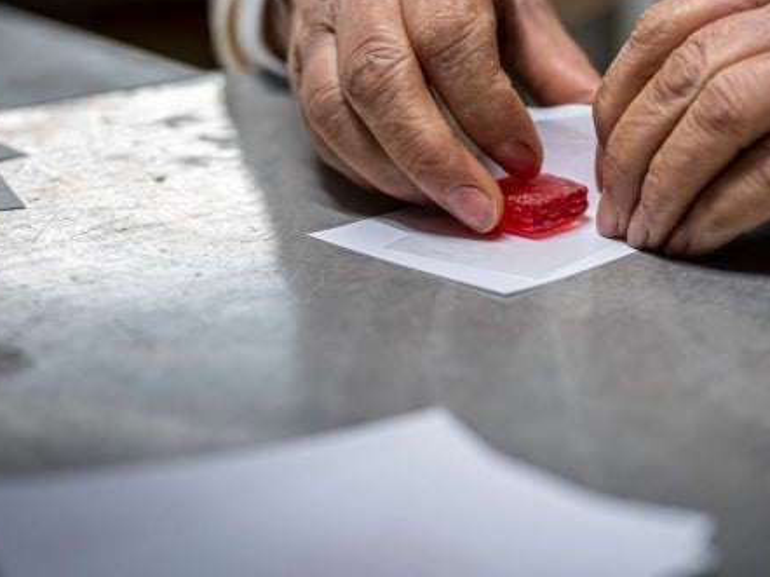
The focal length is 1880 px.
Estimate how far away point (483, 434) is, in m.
0.446
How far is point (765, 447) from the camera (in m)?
0.440
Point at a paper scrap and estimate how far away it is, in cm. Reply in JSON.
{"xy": [497, 251], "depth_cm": 55.5}
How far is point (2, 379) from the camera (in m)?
0.470
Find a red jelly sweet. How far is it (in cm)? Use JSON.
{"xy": [540, 204], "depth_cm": 56.7}
